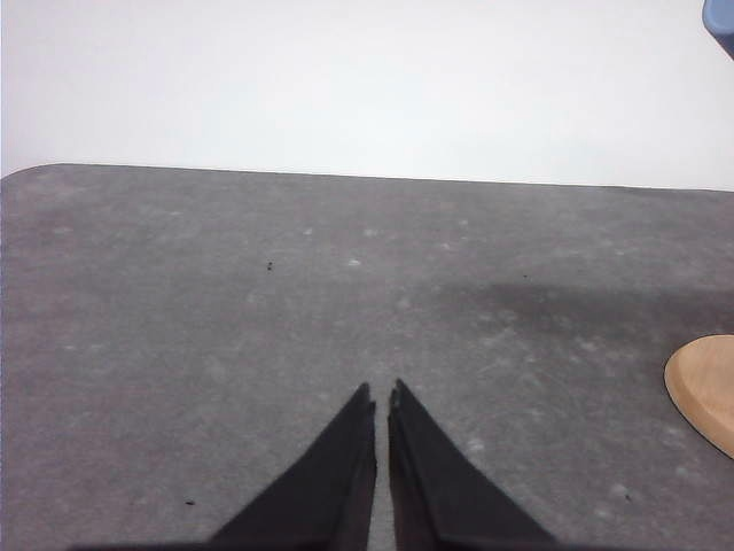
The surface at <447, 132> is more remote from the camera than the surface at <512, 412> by 39.0 centimetres.
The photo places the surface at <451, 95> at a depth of 69.0 centimetres.
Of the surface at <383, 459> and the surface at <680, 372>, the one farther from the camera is the surface at <680, 372>.
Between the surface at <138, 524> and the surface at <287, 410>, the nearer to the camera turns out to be the surface at <138, 524>.
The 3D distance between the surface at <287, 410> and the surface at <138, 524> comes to 9.7 centimetres.
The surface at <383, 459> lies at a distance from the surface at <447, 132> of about 52.8 centimetres.
